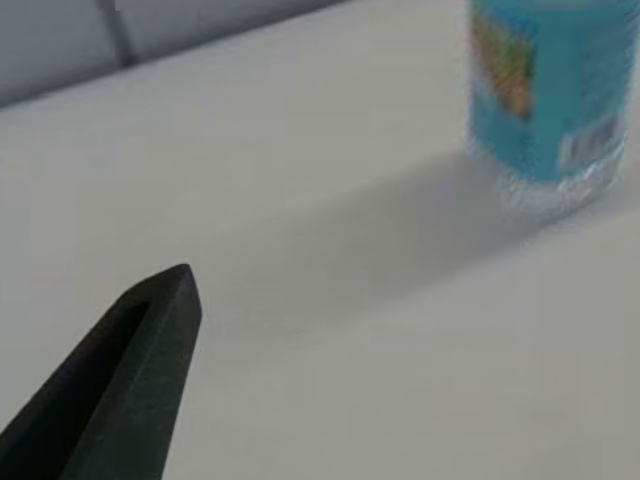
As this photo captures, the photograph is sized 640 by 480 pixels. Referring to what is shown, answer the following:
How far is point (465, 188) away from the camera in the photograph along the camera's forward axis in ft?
1.237

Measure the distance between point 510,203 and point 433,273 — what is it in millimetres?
49

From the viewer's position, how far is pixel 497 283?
1.120ft

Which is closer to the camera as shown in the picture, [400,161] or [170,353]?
[170,353]

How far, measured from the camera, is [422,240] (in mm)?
361

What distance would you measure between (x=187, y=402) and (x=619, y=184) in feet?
0.666

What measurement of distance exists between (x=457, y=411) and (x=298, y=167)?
146 mm

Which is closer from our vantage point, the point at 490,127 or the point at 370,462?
the point at 370,462

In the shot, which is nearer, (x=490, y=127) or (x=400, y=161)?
(x=490, y=127)

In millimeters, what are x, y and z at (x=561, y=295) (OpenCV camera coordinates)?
(97, 22, 332)

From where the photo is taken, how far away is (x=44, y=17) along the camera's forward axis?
17.03 inches

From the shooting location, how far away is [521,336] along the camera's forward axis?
322 mm

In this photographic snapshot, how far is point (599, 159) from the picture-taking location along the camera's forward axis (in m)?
0.340

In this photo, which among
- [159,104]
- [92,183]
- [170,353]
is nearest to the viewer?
[170,353]

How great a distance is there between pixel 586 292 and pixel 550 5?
114mm

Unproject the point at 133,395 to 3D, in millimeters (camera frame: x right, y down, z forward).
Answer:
(-20, 18, 99)

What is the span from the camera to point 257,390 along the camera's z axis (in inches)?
12.86

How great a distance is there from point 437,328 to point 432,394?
3.0 cm

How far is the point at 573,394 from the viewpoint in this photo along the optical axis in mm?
303

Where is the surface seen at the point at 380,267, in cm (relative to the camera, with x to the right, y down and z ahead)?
(2.6, 1.2, 35.6)

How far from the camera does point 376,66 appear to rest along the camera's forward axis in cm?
43.8

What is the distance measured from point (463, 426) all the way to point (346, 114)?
0.579 feet

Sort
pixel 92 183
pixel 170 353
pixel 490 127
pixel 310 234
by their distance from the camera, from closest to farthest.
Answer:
pixel 170 353
pixel 490 127
pixel 310 234
pixel 92 183
